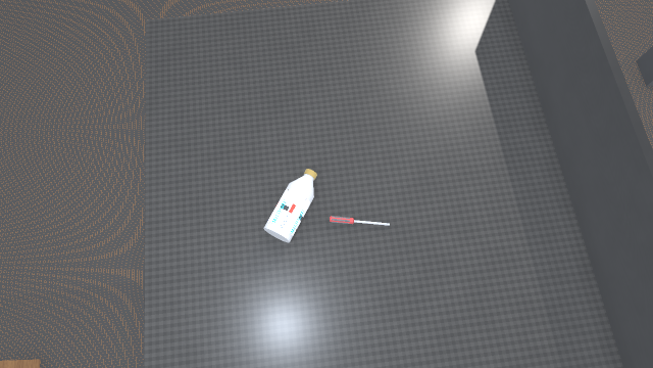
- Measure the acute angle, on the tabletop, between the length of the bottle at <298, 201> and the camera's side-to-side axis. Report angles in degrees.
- 63 deg.
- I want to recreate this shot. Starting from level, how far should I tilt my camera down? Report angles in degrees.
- 70 deg.
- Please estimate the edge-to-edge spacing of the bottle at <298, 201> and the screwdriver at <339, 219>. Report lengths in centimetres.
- 5.5 cm.
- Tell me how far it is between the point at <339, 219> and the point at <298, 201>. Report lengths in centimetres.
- 10.9 cm.
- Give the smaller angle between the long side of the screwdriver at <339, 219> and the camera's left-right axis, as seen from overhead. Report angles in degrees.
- 5 deg.
